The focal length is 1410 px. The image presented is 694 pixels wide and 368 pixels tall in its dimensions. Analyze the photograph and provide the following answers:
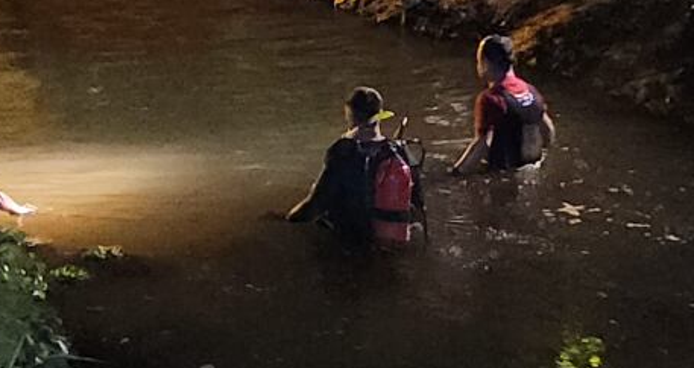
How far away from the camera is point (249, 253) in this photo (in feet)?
27.1

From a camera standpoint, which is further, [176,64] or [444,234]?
[176,64]

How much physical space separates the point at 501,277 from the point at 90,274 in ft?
7.58

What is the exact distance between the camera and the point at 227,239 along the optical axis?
8483 mm

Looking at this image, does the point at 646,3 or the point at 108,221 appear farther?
the point at 646,3

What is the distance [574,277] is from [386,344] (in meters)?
1.40

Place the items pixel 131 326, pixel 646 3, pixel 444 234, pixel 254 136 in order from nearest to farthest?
pixel 131 326
pixel 444 234
pixel 254 136
pixel 646 3

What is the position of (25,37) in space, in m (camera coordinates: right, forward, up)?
(-3.51, 15.30, 1.60)

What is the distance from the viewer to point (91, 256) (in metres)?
8.17

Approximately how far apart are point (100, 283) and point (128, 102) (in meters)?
4.58

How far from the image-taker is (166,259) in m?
8.16

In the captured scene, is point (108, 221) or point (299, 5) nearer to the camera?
point (108, 221)

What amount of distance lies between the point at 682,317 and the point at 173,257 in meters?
2.89

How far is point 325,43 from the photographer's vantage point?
1454 cm

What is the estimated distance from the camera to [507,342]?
6.98m

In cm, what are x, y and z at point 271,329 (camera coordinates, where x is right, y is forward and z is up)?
(-39, 717, -74)

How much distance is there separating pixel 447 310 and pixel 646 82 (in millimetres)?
5339

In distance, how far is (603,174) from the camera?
384 inches

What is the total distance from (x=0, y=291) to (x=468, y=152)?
4425 mm

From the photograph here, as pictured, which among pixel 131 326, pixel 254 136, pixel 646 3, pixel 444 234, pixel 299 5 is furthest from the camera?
pixel 299 5

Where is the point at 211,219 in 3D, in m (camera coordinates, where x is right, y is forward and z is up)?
(-0.85, 8.83, -0.22)

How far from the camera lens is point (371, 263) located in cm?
801

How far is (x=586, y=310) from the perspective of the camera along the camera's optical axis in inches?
290
